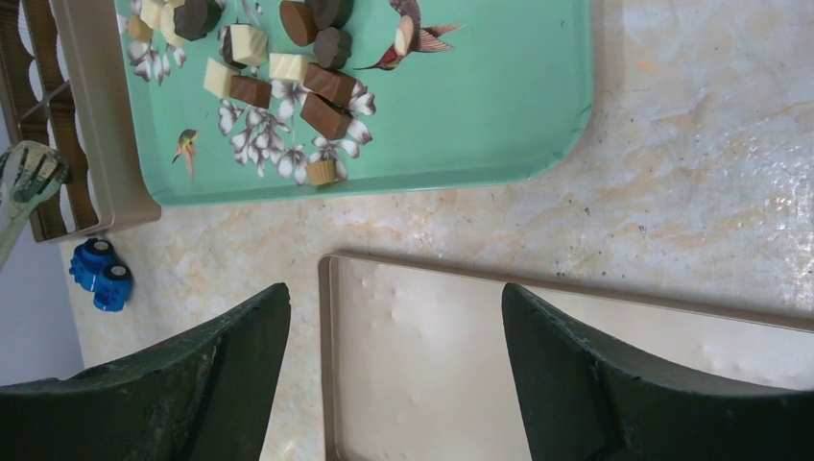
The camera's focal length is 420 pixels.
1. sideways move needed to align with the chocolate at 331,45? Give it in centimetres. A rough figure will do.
5 cm left, approximately.
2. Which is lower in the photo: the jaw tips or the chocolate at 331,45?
The jaw tips are lower in the photo.
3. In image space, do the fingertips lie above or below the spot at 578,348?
In the image, the fingertips are above the spot at 578,348.
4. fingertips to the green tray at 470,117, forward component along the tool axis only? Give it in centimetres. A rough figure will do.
Something like 14 cm.
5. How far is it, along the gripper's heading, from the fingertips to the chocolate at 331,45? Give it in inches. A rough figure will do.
Close to 8 in.
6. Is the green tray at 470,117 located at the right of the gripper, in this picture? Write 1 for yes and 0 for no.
1
